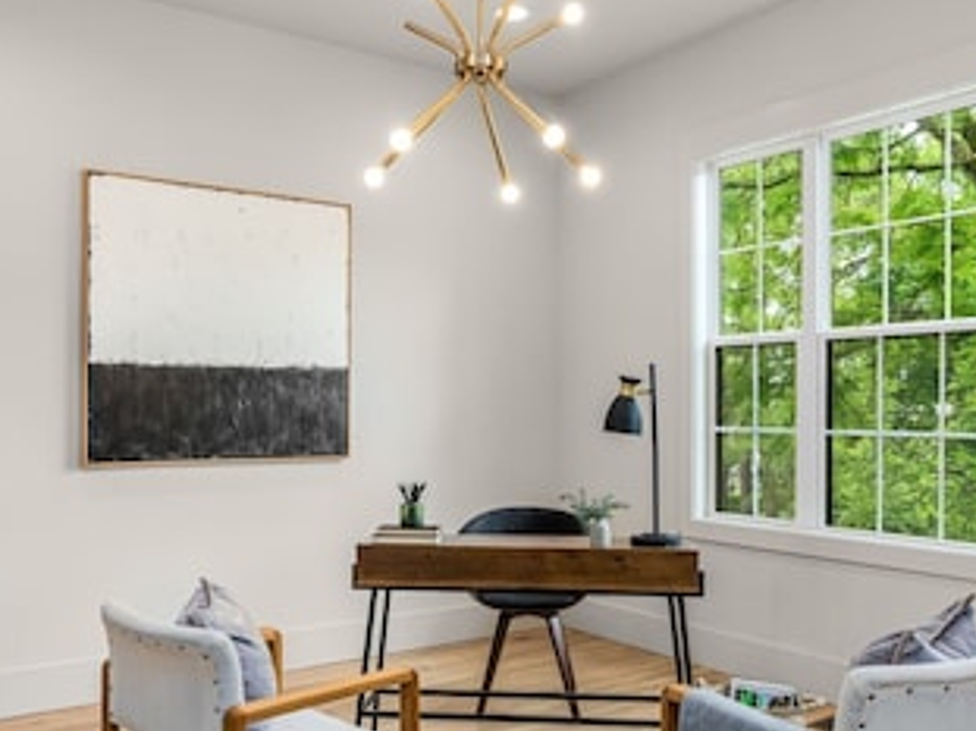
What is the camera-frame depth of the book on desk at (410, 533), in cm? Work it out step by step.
Edges: (371, 532), (441, 535)
Physical span across the view ≈ 26.3 cm
Span in pixels = sqrt((441 - 371)^2 + (535 - 532)^2) = 70 px
Focal length ≈ 1000 px
Depth = focal length * physical span / span in pixels = 1000 * 26.3 / 70 = 375.7 cm
